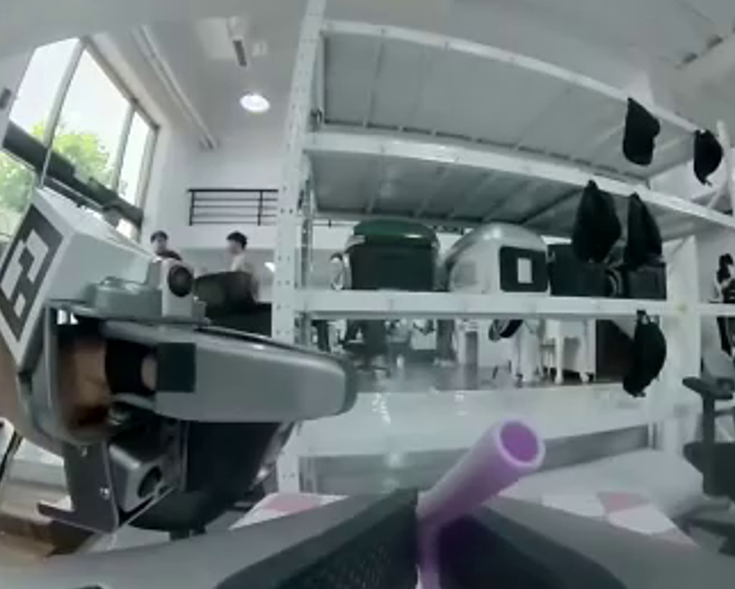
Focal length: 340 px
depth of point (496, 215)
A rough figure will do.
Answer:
5 ft.
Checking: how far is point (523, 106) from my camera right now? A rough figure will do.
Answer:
4 ft.
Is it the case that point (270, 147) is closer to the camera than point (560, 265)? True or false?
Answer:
False.
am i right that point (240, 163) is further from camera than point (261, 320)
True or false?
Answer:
True.
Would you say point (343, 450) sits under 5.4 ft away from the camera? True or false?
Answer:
True.
